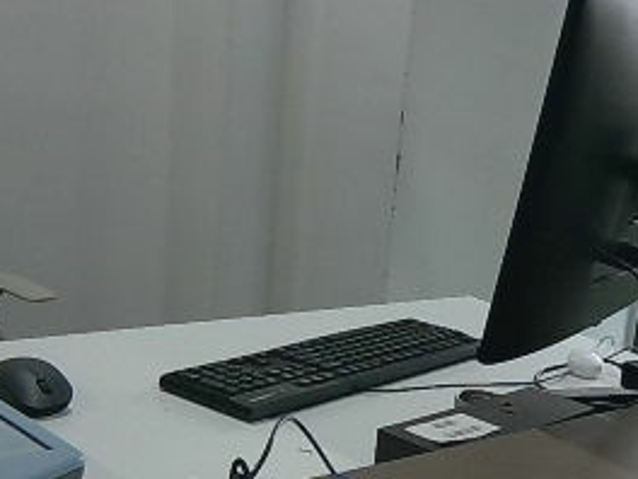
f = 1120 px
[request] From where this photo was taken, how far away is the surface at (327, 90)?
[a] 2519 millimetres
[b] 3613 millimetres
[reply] [a]
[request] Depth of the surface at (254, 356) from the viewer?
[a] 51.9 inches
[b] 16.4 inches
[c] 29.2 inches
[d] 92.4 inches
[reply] [a]
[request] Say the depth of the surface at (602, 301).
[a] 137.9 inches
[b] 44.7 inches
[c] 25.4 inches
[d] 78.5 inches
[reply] [b]
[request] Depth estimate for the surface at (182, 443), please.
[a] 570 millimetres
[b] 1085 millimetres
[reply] [b]
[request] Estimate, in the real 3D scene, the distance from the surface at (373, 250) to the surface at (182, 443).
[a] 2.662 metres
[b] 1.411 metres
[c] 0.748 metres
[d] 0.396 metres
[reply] [b]
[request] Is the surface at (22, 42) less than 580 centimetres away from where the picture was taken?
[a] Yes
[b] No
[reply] [a]
